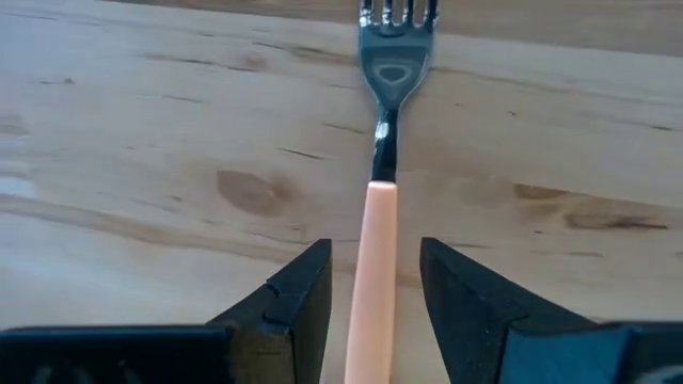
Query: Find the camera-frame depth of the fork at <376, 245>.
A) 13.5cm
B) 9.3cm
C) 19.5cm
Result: A
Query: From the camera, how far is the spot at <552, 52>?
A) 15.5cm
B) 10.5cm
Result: B
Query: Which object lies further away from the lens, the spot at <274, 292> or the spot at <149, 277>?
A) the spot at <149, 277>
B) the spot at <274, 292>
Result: A
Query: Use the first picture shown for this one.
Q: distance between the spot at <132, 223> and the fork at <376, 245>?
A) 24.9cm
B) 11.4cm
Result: B
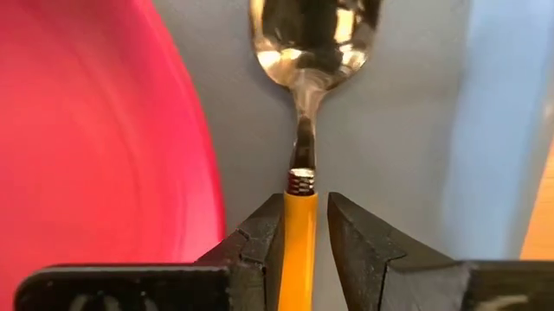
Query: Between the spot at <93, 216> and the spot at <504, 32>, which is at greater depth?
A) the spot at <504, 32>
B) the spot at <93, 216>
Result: B
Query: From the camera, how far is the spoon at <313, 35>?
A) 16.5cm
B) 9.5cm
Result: B
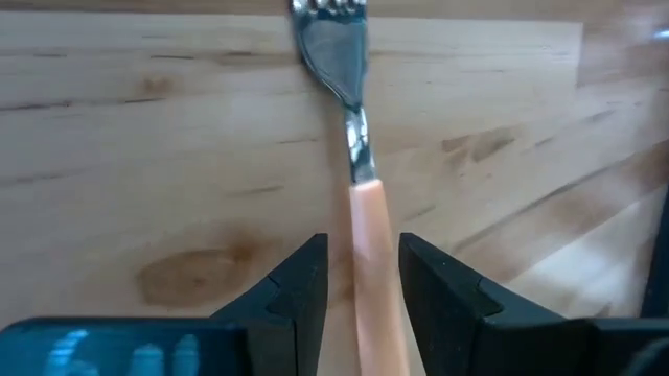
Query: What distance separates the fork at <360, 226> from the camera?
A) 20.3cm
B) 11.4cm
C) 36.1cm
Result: B
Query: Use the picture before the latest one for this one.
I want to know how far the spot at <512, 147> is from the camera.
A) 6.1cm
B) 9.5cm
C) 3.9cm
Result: B
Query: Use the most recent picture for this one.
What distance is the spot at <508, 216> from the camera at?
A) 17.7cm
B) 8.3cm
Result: A
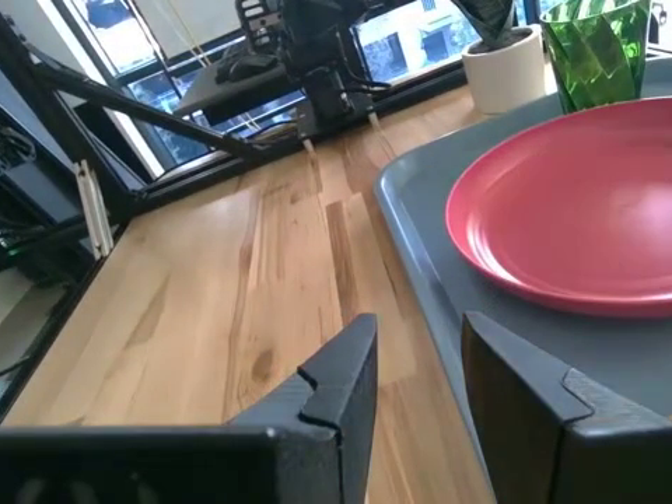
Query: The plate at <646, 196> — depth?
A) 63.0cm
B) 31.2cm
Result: B
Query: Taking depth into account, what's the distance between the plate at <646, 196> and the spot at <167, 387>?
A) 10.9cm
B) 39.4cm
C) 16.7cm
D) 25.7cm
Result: B
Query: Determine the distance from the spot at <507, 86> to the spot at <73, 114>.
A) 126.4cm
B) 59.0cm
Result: B
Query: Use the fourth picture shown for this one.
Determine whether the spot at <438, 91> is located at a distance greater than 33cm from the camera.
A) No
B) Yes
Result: B
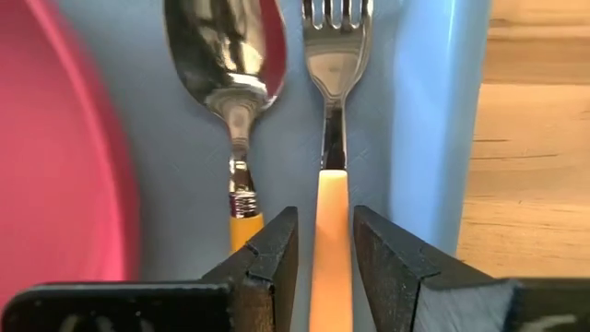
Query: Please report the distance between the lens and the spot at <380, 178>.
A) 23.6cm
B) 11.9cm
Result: B
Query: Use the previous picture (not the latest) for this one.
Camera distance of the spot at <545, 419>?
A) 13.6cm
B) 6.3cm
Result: B
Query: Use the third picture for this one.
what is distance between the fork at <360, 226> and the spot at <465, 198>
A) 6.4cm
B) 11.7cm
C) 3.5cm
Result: A
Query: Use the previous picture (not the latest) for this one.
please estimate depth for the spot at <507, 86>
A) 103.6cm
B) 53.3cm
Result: B
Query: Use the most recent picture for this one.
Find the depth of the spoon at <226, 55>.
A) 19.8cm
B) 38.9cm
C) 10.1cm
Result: C
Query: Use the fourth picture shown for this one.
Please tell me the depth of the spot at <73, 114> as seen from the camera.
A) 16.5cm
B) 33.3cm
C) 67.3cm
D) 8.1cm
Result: C
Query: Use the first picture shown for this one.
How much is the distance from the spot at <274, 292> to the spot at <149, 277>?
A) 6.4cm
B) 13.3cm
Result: B
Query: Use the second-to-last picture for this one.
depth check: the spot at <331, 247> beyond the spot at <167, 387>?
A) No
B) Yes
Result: B
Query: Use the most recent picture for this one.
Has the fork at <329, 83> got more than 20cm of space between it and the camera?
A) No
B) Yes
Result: A
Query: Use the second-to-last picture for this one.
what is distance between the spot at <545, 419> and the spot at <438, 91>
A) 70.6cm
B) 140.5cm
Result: A
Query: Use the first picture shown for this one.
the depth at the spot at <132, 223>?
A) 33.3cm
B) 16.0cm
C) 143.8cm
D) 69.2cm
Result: B
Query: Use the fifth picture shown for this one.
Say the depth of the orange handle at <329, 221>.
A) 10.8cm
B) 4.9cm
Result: A
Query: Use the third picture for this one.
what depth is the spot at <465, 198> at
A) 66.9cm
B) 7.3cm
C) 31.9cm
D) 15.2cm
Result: D
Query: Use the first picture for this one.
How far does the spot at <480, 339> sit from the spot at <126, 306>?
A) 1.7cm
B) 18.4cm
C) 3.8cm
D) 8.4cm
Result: B
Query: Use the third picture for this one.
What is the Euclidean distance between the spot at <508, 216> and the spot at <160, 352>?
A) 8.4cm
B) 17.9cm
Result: B
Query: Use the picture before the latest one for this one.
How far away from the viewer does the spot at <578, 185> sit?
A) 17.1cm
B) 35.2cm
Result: B
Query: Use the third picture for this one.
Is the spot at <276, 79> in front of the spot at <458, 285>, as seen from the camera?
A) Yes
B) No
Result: B
